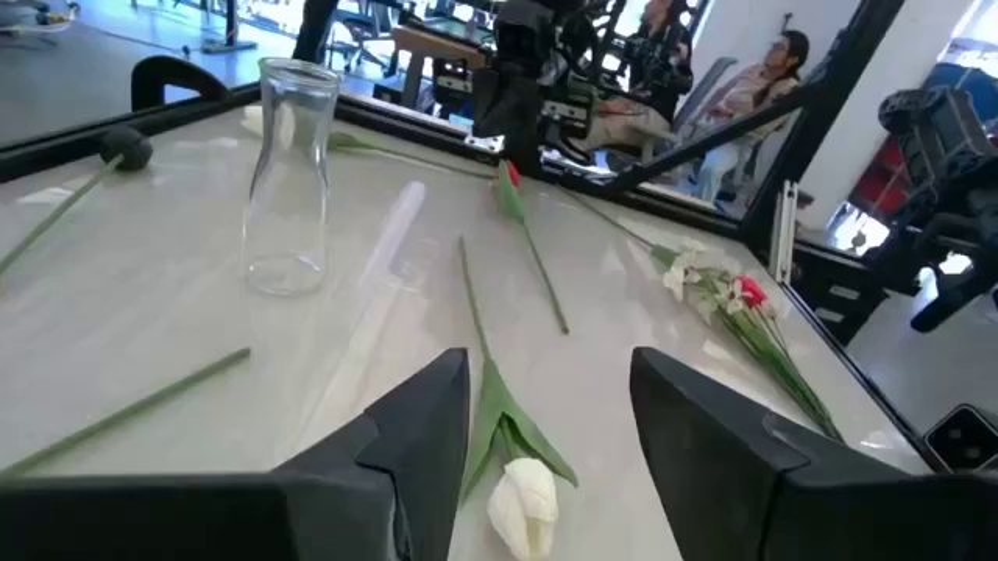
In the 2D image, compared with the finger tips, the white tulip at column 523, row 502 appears lower.
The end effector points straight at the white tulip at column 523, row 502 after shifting 0.1 inches left and 3.9 inches down.
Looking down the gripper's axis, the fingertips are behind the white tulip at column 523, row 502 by 2.7 inches.
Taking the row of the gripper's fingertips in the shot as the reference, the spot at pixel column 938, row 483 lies below it.
